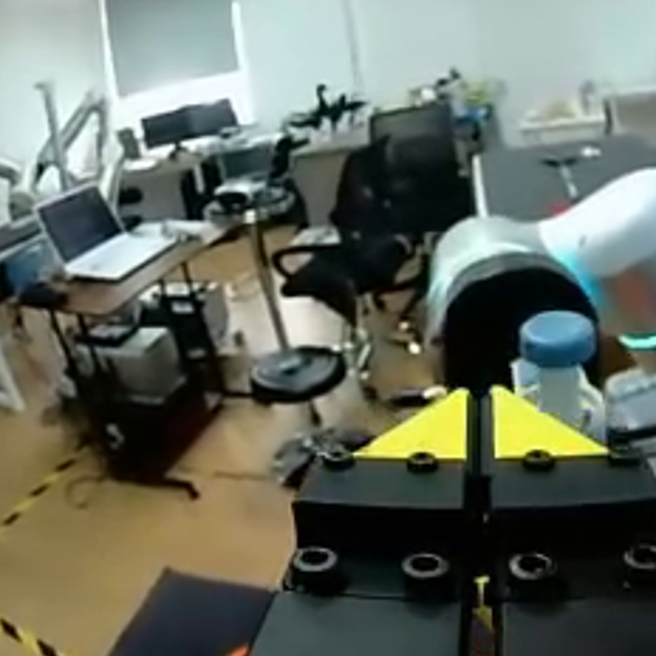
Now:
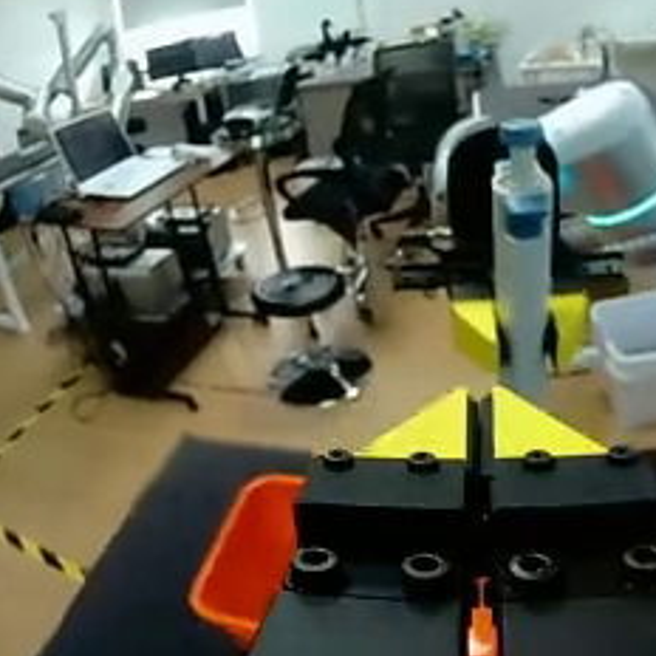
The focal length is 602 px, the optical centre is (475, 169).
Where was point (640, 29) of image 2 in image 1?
[640, 80]
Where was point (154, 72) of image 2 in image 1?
[149, 140]
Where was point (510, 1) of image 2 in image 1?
[506, 58]
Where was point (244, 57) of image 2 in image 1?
[240, 125]
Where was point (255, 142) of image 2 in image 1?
[249, 217]
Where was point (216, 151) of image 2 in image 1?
[208, 226]
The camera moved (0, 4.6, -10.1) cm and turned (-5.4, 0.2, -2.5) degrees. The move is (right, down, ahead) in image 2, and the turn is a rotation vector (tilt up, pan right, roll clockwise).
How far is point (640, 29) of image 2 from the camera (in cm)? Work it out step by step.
In image 1: (640, 80)
Lens distortion: too large to triangulate
Depth by eye: about 491.8 cm
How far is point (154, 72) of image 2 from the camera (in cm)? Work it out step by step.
In image 1: (149, 140)
Lens distortion: too large to triangulate
Depth by eye: about 522.4 cm
